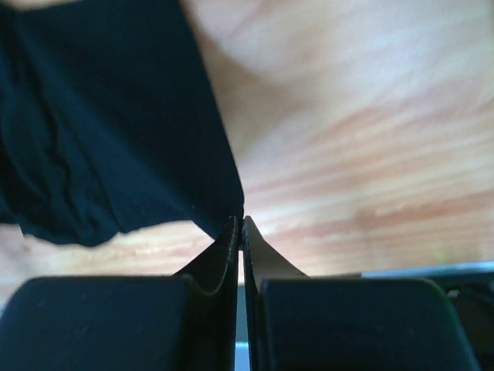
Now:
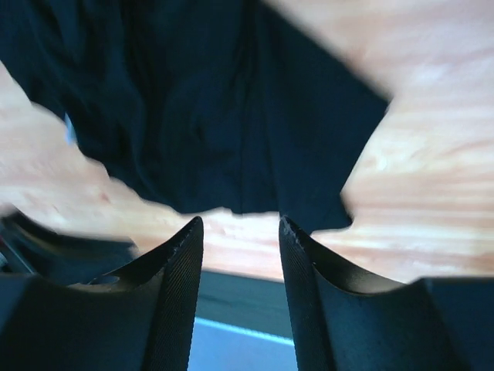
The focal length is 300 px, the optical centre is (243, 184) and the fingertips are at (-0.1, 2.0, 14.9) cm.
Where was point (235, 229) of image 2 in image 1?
[142, 249]
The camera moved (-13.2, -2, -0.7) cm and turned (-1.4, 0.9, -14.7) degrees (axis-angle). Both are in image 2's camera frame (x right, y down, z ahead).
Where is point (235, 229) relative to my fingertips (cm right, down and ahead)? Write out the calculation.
In image 1: (142, 249)
Lens distortion: small
Without the rotation = (142, 249) rotated by (1.4, -0.9, 14.7) degrees = (125, 213)
Disparity in x = 125 - 235 = -110 px
Pixels from centre = 125 - 243 = -118 px
Depth = (focal length * move right - pixels from centre * move ahead) / disparity = (300 * (-13.2) - (-118) * (-0.7)) / (-110) = (-3960 - 82.6) / (-110) = -4042.6 / (-110) = 36.8 cm
Right of the camera = (x - centre x) * depth / focal length = (235 - 243) * 36.8 / 300 = -1.0 cm
Down from the camera = (y - centre y) * depth / focal length = (229 - 184) * 36.8 / 300 = 5.5 cm
Offset = (right, down, depth) - fingertips = (-1.0, 5.5, 36.8) - (-0.1, 2.0, 14.9) = (-0.9, 3.5, 21.9) cm
Is that point where the fingertips would close? no
